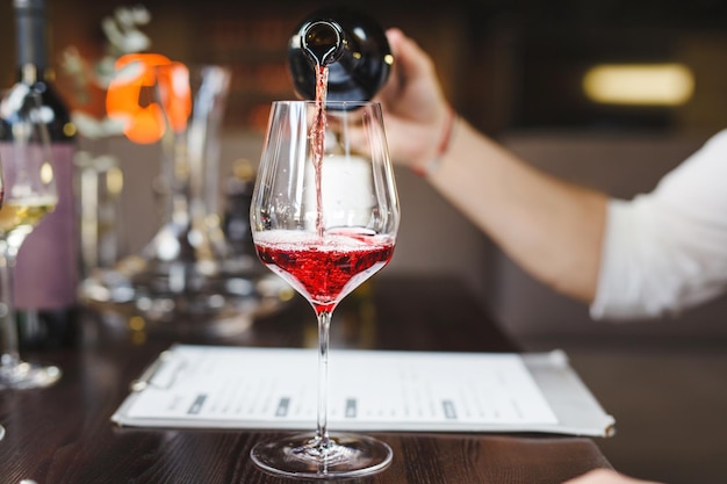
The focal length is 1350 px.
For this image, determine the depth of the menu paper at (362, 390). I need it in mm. 947 millimetres
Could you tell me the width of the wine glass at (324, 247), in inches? 3.3 inches
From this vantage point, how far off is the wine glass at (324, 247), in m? 0.824 metres
